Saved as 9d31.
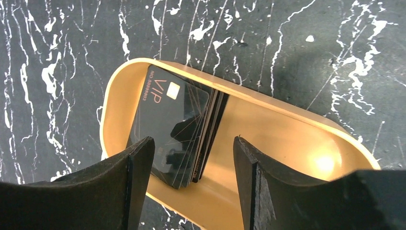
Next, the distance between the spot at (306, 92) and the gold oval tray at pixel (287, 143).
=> 39mm.
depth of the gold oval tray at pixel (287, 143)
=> 152mm.
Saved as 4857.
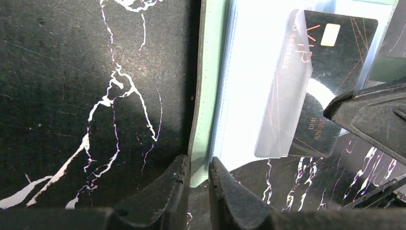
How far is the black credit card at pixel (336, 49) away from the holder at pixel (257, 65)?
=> 50mm.
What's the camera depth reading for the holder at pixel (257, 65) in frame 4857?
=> 137mm.
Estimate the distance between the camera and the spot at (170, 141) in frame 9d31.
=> 164mm.
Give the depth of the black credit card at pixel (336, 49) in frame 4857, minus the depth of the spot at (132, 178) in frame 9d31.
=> 51mm.
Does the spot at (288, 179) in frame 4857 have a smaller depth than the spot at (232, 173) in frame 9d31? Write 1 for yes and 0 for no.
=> 0
